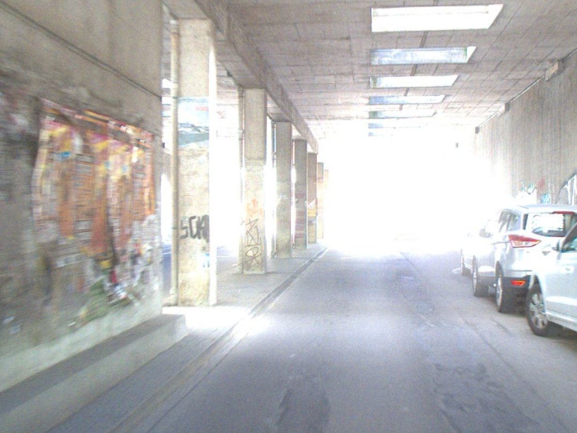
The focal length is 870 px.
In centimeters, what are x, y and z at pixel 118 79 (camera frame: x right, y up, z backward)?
(-156, 121, -816)

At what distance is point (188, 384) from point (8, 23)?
3.58 meters

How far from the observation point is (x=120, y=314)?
8.30 m

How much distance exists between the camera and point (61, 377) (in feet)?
20.3

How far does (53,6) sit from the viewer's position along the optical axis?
650cm

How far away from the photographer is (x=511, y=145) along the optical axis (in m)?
28.3

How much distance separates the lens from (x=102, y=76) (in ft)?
25.2

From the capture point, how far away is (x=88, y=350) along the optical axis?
24.0 feet

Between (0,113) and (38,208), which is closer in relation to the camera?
(0,113)

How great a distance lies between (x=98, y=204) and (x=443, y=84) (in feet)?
60.2

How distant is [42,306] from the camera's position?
6.25 metres

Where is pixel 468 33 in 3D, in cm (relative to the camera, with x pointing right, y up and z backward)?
(365, 353, -1737)

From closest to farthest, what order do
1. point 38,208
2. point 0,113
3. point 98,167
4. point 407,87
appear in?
point 0,113 → point 38,208 → point 98,167 → point 407,87

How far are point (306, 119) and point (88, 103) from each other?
83.6 ft

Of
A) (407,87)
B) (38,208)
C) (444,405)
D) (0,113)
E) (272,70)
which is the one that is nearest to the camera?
(0,113)

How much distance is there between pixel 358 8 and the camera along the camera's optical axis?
1520 centimetres

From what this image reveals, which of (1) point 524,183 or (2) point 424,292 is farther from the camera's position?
(1) point 524,183

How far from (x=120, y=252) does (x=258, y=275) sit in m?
11.9

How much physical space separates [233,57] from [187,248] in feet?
14.6

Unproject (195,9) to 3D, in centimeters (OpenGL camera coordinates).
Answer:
(-132, 283, -1265)

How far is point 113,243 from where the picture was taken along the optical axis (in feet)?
26.1

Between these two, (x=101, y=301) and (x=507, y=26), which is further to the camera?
(x=507, y=26)

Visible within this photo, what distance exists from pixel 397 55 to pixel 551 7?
240 inches
